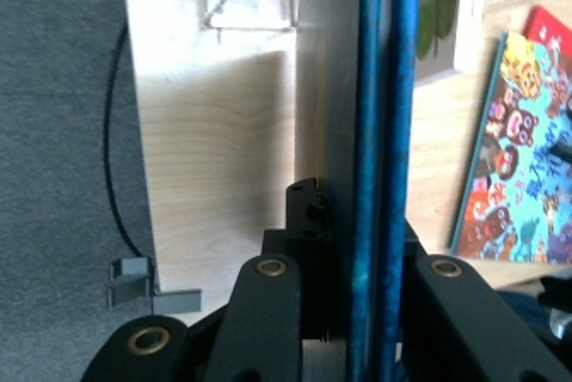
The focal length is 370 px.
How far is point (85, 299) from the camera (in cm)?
93.5
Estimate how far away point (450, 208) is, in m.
0.459
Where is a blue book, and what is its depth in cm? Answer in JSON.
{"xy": [378, 171], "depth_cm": 6.6}
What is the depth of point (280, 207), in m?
0.372
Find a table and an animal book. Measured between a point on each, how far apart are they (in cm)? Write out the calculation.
Table: at (218, 171), depth ≈ 34.2 cm
Animal book: at (523, 190), depth ≈ 47.3 cm
Gap across the image ≈ 36.4 cm
Depth gap = 47.3 − 34.2 = 13.1 cm
Total distance = √(gap across the image² + depth gap²) = √(36.4² + 13.1²) = 38.7 cm
